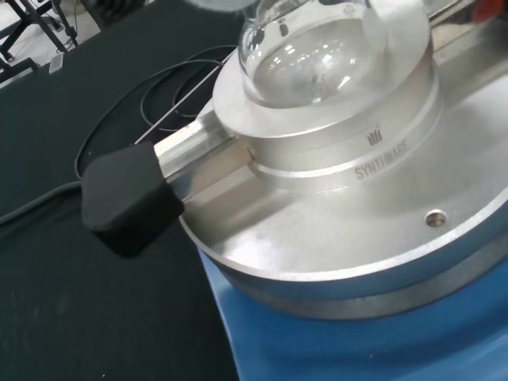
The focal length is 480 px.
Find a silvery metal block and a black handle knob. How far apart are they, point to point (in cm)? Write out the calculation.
Silvery metal block: at (333, 152), depth ≈ 15.0 cm
Black handle knob: at (128, 199), depth ≈ 16.2 cm
Offset across the image ≈ 6.8 cm
Depth offset = 16.2 - 15.0 = 1.2 cm
Distance = √(offset across the image² + depth offset²) = √(6.8² + 1.2²) = 6.9 cm
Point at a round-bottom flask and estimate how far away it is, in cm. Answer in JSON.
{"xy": [317, 48], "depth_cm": 16.1}
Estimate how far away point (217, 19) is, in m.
0.52
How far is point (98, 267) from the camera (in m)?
0.33
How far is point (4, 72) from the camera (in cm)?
295.7
